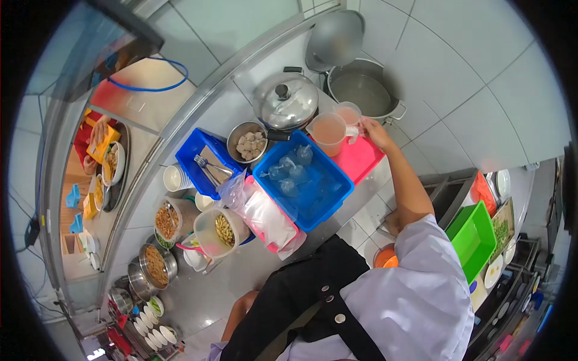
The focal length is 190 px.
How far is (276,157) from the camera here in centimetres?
69.9

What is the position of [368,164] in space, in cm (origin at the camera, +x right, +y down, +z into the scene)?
(29.7, -9.0, 69.2)

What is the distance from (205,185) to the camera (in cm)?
60.9

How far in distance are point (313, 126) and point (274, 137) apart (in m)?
0.140

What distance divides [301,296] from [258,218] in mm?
393

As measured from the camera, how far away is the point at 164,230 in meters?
0.621

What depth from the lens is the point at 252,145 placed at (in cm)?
74.2

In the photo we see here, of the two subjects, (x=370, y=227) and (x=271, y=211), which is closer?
(x=271, y=211)

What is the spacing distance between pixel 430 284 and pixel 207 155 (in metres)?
0.763

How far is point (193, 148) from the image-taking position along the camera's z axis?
615mm

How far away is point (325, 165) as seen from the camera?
705mm

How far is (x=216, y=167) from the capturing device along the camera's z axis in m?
0.661

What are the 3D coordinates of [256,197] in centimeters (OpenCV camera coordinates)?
(-13.5, 3.7, 67.9)

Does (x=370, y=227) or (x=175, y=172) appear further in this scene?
(x=370, y=227)

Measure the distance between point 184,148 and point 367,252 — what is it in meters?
1.530

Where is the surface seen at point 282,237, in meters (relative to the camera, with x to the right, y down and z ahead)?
(-0.038, 0.175, 0.640)

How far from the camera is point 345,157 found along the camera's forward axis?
0.717 metres

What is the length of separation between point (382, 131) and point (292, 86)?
364mm

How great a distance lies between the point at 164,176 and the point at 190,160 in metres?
0.121

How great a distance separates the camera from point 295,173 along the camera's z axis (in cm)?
66.4
